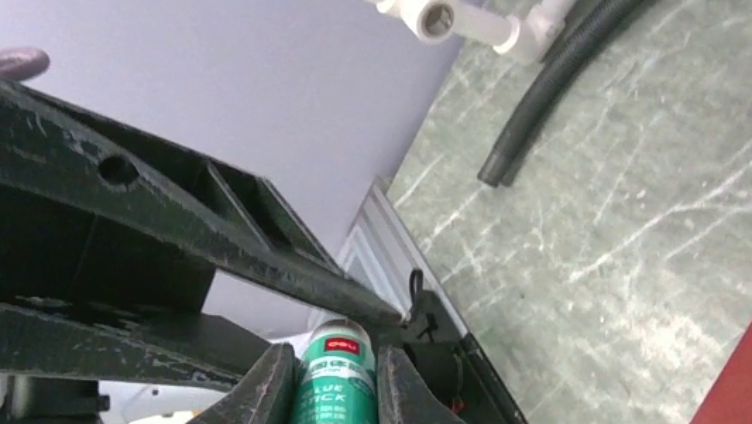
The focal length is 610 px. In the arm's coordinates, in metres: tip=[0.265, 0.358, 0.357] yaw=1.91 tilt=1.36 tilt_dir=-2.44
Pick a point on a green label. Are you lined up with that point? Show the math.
Green label: at (336, 392)
Where the gripper would land if lowered vertically: (342, 356)
Gap right in the image ≈ 0.018 m
Gap up in the image ≈ -0.011 m
Image right, in the arm's axes = (cos(yaw), sin(yaw)) = (cos(1.91), sin(1.91)) = (-0.333, 0.943)
Image up, in the arm's axes = (-sin(yaw), cos(yaw)) = (-0.943, -0.333)
Move = gap right · image right + gap up · image up = 0.018 · (-0.333, 0.943) + (-0.011) · (-0.943, -0.333) = (0.004, 0.021) m
Goal = tip + move = (0.265, 0.358) + (0.004, 0.021) = (0.269, 0.379) m
Distance to move = √(0.004² + 0.021²) = 0.021 m
Lined up (within 0.02 m)? 0.021 ≥ 0.02, so no
